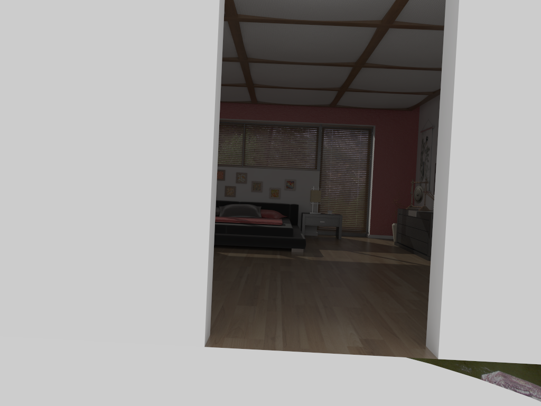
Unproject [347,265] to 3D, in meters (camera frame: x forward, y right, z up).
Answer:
(5.33, 0.87, -0.71)

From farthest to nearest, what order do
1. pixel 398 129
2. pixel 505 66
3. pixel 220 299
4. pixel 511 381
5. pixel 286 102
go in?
pixel 511 381 → pixel 398 129 → pixel 286 102 → pixel 220 299 → pixel 505 66

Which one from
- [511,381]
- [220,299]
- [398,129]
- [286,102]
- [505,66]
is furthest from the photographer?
[511,381]

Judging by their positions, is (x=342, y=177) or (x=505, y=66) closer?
(x=505, y=66)

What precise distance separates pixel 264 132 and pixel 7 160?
674 centimetres

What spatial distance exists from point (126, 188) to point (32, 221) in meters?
0.51

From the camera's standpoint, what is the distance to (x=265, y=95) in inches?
303

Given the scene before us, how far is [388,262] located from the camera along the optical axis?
18.8 ft

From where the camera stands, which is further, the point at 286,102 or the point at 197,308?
the point at 286,102

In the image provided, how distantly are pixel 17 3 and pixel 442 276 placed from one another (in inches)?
101

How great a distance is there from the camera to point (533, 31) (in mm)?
2343

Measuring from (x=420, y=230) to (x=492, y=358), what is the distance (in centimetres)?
422

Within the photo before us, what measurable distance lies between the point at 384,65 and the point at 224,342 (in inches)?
167

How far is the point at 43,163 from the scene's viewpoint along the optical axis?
240 cm

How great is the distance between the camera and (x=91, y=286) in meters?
2.41

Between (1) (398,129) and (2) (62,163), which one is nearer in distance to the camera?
(2) (62,163)

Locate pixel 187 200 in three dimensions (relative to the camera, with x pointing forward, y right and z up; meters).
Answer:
(2.39, -0.43, 0.01)

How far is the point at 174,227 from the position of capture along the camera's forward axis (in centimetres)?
240

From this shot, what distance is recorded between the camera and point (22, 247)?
2413 mm

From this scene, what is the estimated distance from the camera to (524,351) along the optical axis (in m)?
2.39

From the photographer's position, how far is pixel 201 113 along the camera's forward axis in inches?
93.7

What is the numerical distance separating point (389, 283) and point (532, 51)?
2553mm

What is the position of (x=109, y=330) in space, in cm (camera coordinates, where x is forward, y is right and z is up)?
(242, -83, -66)
